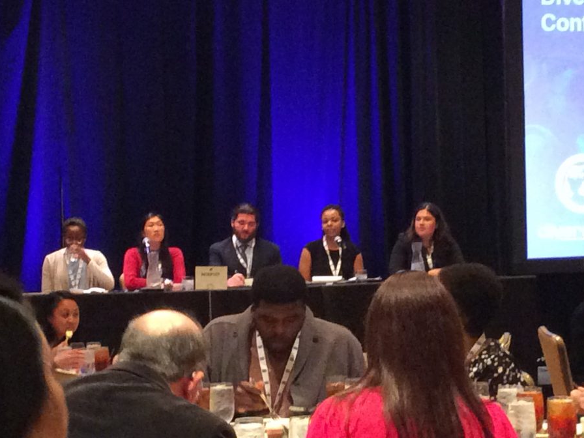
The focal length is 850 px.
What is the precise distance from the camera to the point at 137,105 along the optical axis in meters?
8.50

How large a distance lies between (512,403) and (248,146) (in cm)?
640

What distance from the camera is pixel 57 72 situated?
27.4 ft

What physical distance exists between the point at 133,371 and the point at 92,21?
700 cm

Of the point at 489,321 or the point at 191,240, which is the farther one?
the point at 191,240

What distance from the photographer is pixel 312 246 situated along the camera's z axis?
24.5ft

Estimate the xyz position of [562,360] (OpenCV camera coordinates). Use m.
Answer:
(1.13, 0.59, 3.55)

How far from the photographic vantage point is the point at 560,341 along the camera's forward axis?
3.57 m

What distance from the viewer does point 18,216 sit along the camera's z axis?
8248 mm

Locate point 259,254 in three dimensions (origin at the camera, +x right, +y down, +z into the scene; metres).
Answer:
(-0.27, 0.29, 7.02)

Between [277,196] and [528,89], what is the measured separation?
285 cm

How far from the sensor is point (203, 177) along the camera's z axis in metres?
8.65

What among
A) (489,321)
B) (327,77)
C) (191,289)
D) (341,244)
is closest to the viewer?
(489,321)

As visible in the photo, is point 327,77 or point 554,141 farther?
point 327,77

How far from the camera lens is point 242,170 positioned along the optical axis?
341 inches

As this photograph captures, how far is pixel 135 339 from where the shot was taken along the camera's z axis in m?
2.09

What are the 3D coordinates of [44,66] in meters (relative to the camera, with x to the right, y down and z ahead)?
(-2.41, -1.49, 8.30)

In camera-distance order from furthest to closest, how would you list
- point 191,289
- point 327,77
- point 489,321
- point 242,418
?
1. point 327,77
2. point 191,289
3. point 489,321
4. point 242,418

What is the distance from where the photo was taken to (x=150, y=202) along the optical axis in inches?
337

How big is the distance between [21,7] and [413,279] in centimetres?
718

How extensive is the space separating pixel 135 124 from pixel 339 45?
2202 mm

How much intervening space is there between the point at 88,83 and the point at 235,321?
224 inches

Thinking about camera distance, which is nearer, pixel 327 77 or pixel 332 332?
pixel 332 332
